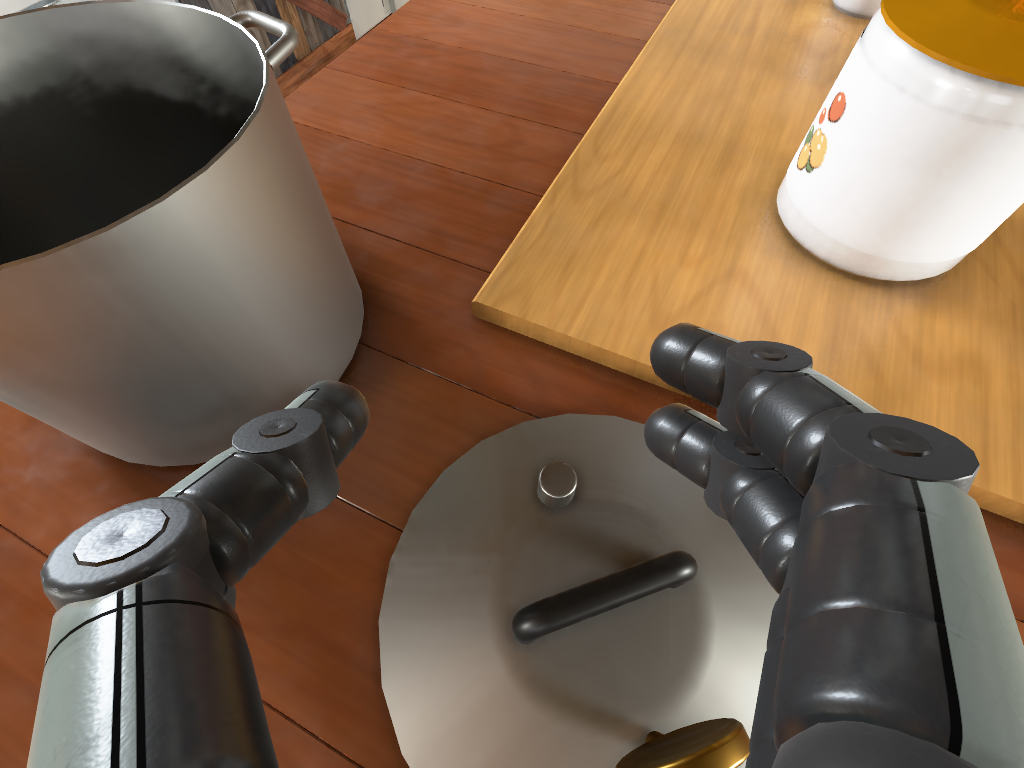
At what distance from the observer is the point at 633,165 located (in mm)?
504

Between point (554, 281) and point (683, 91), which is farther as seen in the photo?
point (683, 91)

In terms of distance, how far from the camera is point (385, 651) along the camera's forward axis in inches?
11.27

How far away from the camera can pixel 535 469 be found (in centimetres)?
33.0

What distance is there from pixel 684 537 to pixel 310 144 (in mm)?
577

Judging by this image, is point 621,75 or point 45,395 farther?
point 621,75

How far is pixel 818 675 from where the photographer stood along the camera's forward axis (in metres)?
0.043

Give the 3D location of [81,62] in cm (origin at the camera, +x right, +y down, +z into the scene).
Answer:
(-30.3, -22.7, 34.1)

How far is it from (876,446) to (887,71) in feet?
1.277

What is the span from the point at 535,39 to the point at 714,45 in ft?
0.794

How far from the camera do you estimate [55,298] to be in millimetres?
214

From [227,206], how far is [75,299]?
0.078m

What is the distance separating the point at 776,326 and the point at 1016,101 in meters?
0.182

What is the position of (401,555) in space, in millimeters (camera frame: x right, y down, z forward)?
(-72, 111, 313)

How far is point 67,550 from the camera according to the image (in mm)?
72

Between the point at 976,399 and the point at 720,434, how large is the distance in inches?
14.96

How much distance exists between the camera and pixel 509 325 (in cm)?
42.0

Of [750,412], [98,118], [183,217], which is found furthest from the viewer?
[98,118]

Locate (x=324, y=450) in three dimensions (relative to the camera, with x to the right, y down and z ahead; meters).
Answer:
(-0.041, 0.014, 0.105)

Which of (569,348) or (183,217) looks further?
(569,348)

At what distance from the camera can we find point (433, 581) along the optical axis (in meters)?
0.298

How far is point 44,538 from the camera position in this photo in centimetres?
33.9

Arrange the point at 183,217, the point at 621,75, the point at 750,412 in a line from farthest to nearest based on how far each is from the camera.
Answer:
1. the point at 621,75
2. the point at 183,217
3. the point at 750,412
